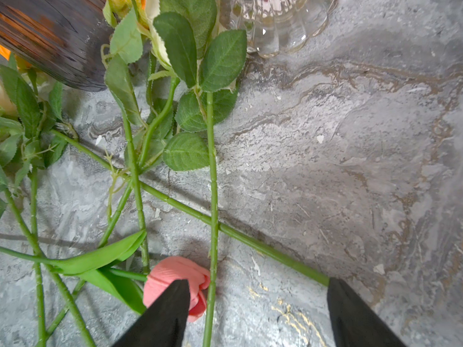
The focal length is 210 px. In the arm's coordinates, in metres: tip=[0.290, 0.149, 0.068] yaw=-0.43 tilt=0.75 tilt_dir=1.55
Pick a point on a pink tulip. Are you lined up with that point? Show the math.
Pink tulip: at (176, 268)
Spot straight below the gripper: (288, 265)
Gap right in the image ≈ -0.077 m
Gap up in the image ≈ -0.003 m
Image right, in the arm's axes = (cos(yaw), sin(yaw)) = (cos(-0.43), sin(-0.43)) = (0.909, -0.417)
Image up, in the arm's axes = (-sin(yaw), cos(yaw)) = (0.417, 0.909)
Move = gap right × image right + gap up × image up = -0.077 × (0.909, -0.417) + (-0.003) × (0.417, 0.909) = (-0.071, 0.029) m
New position = tip + move = (0.290, 0.149) + (-0.071, 0.029) = (0.219, 0.178) m
Distance to move = √((-0.071)² + 0.029²) = 0.077 m
Lined up (within 0.02 m)? 0.077 ≥ 0.02, so no
